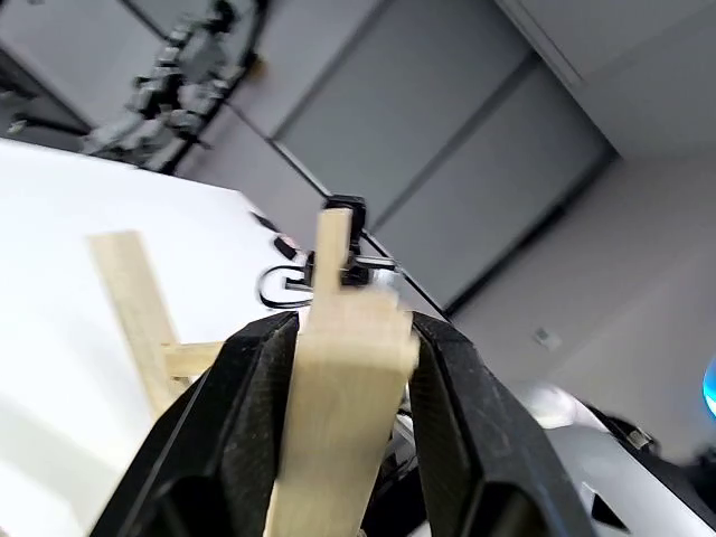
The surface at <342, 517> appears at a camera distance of 0.088 m.
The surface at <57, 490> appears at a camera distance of 0.248 m.
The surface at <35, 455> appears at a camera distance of 0.252 m.
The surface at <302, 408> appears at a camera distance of 0.077 m.
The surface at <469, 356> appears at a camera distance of 0.073 m.
